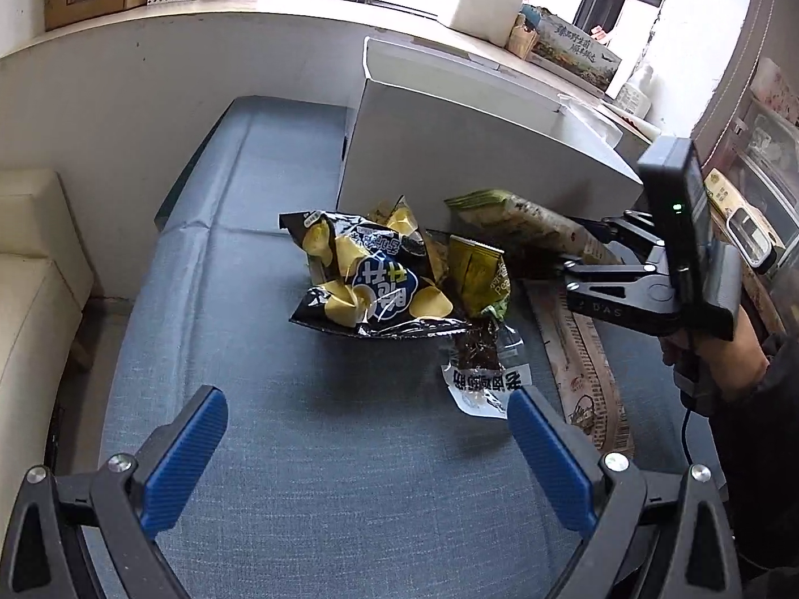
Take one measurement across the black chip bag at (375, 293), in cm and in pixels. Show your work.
Physical size ≈ 6.9 cm
Opposite edges: (366, 218), (381, 337)
Apparent size = √((381 - 366)² + (337 - 218)²) = 120 px
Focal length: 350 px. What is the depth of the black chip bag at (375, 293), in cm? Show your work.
Depth = focal length × physical size / apparent size = 350 × 6.9 / 120 = 20.1 cm
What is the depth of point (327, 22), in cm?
36.0
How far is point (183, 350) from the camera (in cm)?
18.2
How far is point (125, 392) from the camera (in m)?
0.156
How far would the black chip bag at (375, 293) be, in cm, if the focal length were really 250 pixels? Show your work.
Depth = focal length × physical size / apparent size = 250 × 6.9 / 120 = 14.4 cm
